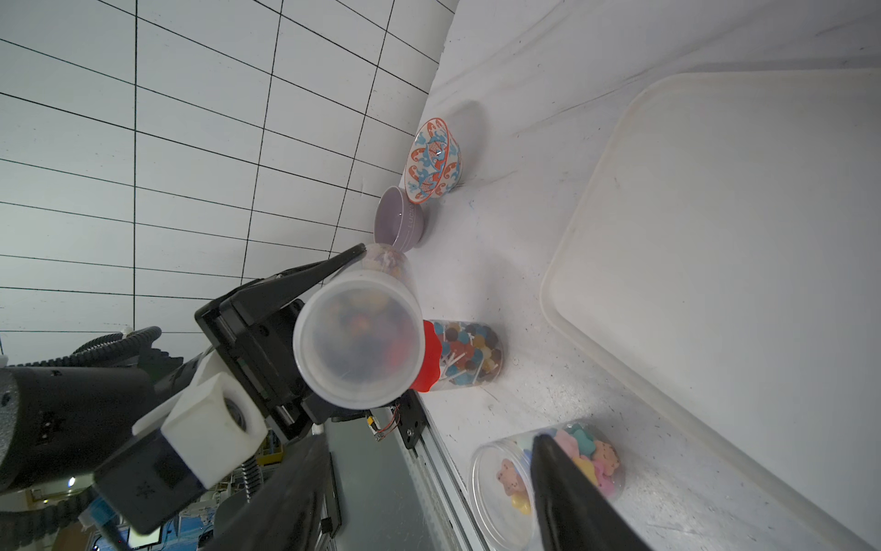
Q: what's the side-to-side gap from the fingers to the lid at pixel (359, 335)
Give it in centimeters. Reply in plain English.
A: The side offset from the fingertips to the lid at pixel (359, 335) works out to 3 centimeters to the left.
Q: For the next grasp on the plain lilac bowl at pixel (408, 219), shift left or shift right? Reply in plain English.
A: Relative to the end effector, the plain lilac bowl at pixel (408, 219) falls on the left.
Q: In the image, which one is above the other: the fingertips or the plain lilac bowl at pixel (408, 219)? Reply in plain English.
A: In the image, the plain lilac bowl at pixel (408, 219) is above the fingertips.
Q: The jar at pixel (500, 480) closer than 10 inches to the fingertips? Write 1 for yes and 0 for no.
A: 1
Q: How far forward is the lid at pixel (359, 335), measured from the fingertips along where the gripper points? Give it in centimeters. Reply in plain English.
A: The remaining forward travel before the fingers are even with the lid at pixel (359, 335) is 4 centimeters.
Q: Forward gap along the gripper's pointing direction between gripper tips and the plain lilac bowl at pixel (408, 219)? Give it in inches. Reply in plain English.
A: For the fingertips to be even with the plain lilac bowl at pixel (408, 219), the arm must advance 17 inches.
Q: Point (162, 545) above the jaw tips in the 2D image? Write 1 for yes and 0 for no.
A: 0.
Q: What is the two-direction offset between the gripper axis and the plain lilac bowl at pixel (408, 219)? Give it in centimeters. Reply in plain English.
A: The sideways and vertical offset from the gripper's axis to the plain lilac bowl at pixel (408, 219) is 4 centimeters to the left and 6 centimeters down.
